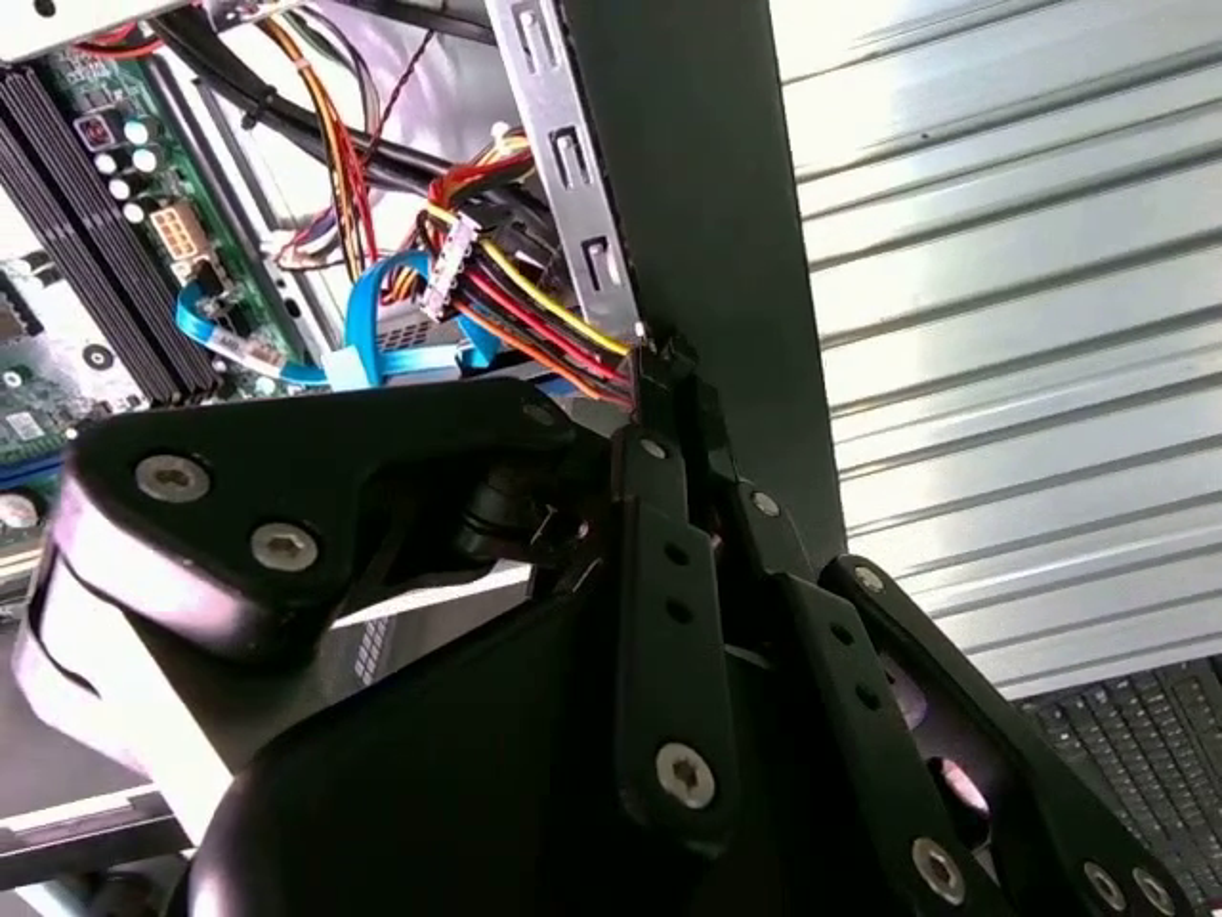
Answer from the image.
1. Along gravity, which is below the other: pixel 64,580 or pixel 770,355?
pixel 770,355
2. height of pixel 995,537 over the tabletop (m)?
0.000
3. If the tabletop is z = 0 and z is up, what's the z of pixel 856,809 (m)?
0.290
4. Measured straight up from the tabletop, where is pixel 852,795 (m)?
0.288
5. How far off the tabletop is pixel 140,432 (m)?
0.264
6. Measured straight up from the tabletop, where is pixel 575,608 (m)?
0.265
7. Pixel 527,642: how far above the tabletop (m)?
0.272
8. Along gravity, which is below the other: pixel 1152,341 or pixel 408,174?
pixel 1152,341
